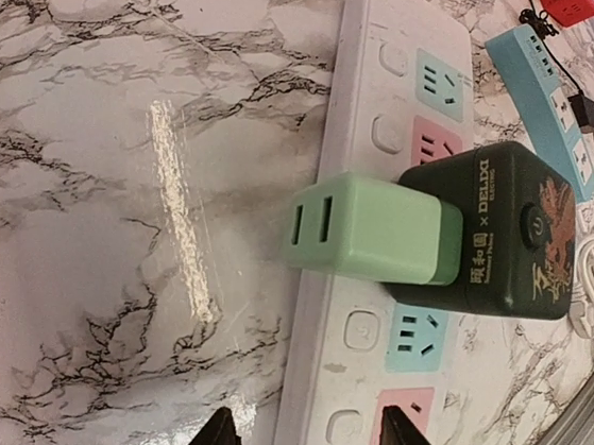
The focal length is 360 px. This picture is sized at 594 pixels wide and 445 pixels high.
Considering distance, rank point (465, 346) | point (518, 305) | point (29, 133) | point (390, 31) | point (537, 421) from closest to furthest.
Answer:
point (518, 305) → point (29, 133) → point (390, 31) → point (465, 346) → point (537, 421)

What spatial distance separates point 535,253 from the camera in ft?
0.312

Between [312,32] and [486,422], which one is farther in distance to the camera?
[486,422]

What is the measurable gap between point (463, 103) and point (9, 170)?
22.2cm

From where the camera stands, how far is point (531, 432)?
0.230 meters

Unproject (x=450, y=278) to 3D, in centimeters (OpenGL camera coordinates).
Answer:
(4.6, -1.7, -10.1)

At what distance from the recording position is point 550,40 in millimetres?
312

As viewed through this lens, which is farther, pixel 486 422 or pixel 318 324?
pixel 486 422

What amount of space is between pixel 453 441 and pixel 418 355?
0.107 meters

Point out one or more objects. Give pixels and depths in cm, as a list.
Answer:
- dark green plug (490, 232): 9.6 cm

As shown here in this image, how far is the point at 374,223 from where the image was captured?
0.294ft

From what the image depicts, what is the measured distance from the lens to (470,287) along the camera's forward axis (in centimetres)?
9.8

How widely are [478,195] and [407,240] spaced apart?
3.2 cm

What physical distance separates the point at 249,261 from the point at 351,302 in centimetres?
4.7

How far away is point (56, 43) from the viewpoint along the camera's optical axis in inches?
4.93

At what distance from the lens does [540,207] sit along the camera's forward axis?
0.324 feet

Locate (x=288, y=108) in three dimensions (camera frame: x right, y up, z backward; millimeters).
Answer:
(-4, 55, -167)

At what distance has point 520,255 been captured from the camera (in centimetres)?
9.1
